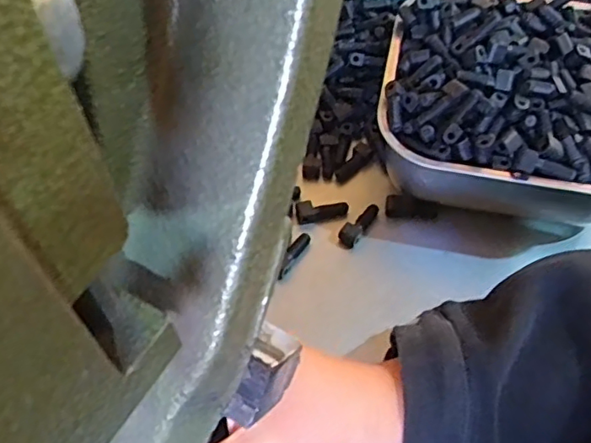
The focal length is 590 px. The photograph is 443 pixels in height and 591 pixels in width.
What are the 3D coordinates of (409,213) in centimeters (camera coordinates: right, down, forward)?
(8.0, -0.5, 41.1)

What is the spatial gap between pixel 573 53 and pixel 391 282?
195 mm

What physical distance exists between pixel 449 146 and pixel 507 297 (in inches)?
4.11

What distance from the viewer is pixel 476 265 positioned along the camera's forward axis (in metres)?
0.39

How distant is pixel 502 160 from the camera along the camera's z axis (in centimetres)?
35.3

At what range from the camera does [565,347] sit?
27.6 cm

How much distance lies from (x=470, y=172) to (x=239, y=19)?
0.27m

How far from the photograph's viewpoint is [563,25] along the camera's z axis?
41.8 cm

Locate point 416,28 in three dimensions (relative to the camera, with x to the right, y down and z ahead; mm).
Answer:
(87, -137, 426)

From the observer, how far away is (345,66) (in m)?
0.47

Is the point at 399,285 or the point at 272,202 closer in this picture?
the point at 272,202

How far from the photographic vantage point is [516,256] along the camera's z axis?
0.39 metres

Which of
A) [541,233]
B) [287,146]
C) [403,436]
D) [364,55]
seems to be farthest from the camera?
[364,55]

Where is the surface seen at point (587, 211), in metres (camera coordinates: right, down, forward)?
(0.183, -0.006, 0.370)

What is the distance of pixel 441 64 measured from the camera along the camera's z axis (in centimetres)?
39.1

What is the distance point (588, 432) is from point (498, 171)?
0.16 m

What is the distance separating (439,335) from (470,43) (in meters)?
0.21

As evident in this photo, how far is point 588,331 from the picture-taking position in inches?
11.02

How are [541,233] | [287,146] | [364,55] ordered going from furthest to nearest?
1. [364,55]
2. [541,233]
3. [287,146]

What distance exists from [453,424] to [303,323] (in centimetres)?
13.4

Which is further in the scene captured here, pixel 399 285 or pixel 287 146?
pixel 399 285

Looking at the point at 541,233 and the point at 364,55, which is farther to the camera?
the point at 364,55

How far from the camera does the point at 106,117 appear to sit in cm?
11.0
